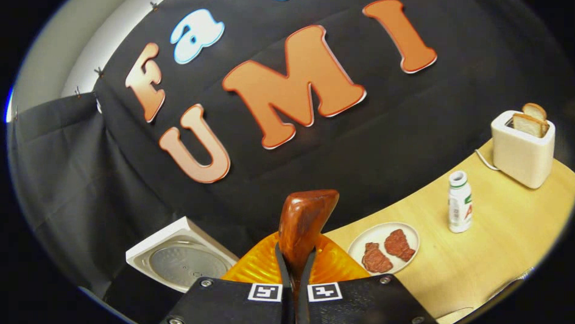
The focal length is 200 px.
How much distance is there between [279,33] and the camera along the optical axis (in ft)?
1.50

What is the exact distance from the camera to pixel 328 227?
2.476ft

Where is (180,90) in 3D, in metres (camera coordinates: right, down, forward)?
(-0.397, -0.284, 0.577)

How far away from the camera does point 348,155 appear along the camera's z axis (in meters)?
0.60

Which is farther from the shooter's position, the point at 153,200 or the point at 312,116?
the point at 153,200

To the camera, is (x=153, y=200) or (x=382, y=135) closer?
(x=382, y=135)

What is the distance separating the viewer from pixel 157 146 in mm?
713

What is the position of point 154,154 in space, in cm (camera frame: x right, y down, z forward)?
(-61.7, -2.1, 73.2)

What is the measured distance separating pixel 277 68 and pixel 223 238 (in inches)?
36.53

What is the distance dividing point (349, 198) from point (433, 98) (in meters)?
0.51

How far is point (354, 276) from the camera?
0.255 feet

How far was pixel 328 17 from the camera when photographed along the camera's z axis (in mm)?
412

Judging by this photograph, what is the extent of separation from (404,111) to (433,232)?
1.404ft

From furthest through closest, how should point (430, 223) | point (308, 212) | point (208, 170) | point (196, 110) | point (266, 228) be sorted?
point (266, 228)
point (208, 170)
point (196, 110)
point (430, 223)
point (308, 212)

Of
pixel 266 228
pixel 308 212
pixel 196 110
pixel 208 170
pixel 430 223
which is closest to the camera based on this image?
pixel 308 212

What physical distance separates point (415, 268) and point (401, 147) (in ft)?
1.43

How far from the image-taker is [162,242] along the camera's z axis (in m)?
0.27

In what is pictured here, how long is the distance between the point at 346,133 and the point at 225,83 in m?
0.43

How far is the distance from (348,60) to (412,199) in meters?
0.55

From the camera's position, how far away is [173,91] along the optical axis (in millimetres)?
582

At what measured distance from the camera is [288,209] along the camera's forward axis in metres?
0.10

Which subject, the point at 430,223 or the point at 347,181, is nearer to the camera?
the point at 430,223

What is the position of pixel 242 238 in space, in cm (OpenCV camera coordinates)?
(-22.9, 45.0, 89.3)
